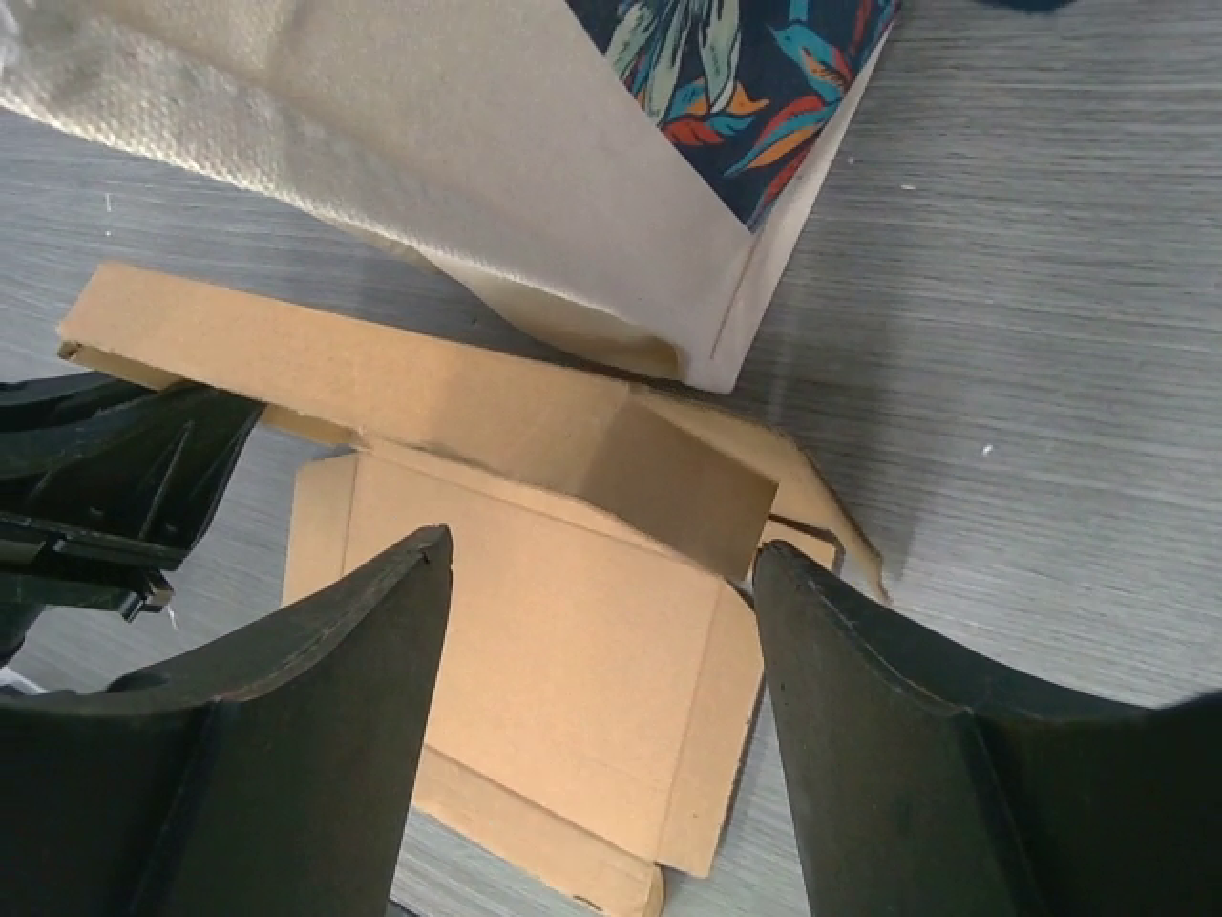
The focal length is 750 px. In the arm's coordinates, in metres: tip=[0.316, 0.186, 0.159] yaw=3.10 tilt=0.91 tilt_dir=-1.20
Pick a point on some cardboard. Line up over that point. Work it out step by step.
Cardboard: pixel (604, 505)
Going straight down, the gripper lands at: (669, 523)
Gap right in the picture: about -0.010 m
Gap up in the picture: about 0.006 m
Picture right, in the arm's axes = (cos(yaw), sin(yaw)) = (cos(3.10), sin(3.10)) = (-0.999, 0.042)
Picture up, in the arm's axes = (-sin(yaw), cos(yaw)) = (-0.042, -0.999)
Move = gap right * picture right + gap up * picture up = -0.010 * (-0.999, 0.042) + 0.006 * (-0.042, -0.999) = (0.010, -0.006) m
Goal = tip + move = (0.316, 0.186) + (0.010, -0.006) = (0.326, 0.180) m
Distance to move = sqrt(0.010^2 + (-0.006)^2) = 0.012 m
Lined up to begin with (within 0.02 m)? 0.012 < 0.02, so yes
